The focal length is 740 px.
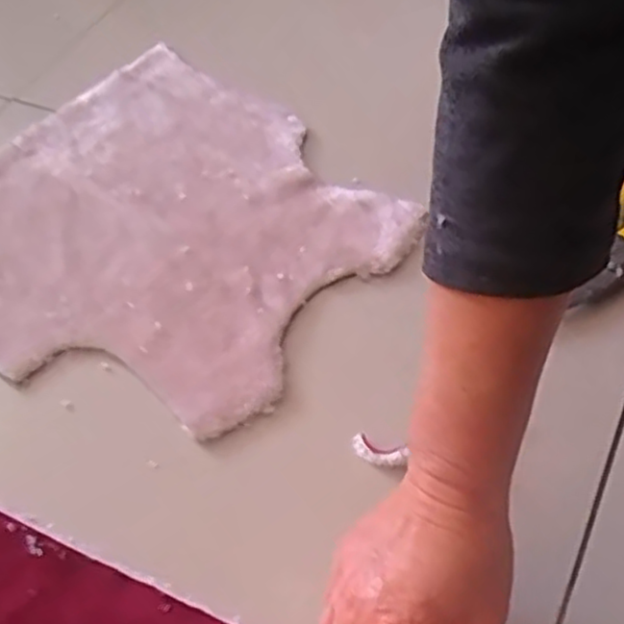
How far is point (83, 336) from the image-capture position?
0.506 metres

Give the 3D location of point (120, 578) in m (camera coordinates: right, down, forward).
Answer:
(-0.103, 0.144, 0.389)

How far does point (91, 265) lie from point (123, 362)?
0.090 meters

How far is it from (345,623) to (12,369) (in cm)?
28.7

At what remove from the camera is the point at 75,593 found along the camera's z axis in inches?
15.17

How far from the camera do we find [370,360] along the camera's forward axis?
1.625 feet

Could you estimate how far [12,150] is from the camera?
622 millimetres

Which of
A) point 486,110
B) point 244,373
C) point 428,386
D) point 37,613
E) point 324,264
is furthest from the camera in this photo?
point 324,264

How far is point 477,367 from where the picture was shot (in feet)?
1.048

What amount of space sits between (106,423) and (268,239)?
0.184 metres

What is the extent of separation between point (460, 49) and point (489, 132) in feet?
0.111

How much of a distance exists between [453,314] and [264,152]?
324mm

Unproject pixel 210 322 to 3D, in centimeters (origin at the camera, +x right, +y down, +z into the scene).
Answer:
(-7.1, 0.7, 51.0)

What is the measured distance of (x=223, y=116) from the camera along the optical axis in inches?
25.31

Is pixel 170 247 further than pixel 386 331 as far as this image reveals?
Yes

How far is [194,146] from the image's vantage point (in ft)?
2.044

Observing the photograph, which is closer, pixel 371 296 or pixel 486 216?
pixel 486 216

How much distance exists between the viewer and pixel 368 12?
1596 mm

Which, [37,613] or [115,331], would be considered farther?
[115,331]

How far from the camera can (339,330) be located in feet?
1.671

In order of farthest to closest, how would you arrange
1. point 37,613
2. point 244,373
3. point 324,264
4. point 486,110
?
point 324,264, point 244,373, point 37,613, point 486,110

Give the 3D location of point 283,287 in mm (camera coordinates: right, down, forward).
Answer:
(-21, -17, 524)

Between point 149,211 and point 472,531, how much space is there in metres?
0.366
